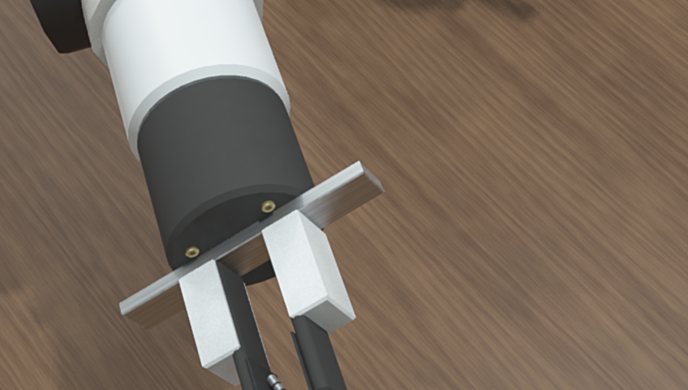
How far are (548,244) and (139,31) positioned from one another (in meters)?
0.302

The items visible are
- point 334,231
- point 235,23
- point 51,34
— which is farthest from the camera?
point 334,231

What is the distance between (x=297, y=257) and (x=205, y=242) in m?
0.040

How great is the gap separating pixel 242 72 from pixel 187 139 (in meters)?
0.039

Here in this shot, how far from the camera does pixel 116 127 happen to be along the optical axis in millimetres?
813

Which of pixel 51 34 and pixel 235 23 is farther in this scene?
pixel 51 34

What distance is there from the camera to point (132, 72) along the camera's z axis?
1.681 ft

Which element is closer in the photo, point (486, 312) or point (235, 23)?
point (235, 23)

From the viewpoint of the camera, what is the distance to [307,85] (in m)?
0.808

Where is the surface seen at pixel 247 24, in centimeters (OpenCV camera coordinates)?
(-3.9, -6.9, 52.6)

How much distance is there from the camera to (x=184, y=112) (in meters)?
0.490

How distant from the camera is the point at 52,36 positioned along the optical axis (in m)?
0.579

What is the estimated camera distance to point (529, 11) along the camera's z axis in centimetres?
81.3

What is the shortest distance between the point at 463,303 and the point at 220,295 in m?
0.272

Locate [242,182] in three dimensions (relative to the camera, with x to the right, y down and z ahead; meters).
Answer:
(-0.037, -0.005, 0.466)

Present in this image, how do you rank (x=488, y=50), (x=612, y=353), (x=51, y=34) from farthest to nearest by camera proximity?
(x=488, y=50) → (x=612, y=353) → (x=51, y=34)

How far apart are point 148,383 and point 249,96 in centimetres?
27.3

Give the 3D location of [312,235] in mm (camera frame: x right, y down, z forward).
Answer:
(-11, 15, 470)

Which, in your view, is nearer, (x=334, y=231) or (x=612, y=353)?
(x=612, y=353)

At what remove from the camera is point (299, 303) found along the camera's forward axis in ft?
1.480

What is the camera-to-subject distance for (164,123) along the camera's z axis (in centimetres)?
49.3

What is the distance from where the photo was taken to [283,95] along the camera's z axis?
521 millimetres

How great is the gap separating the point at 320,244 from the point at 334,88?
342 mm
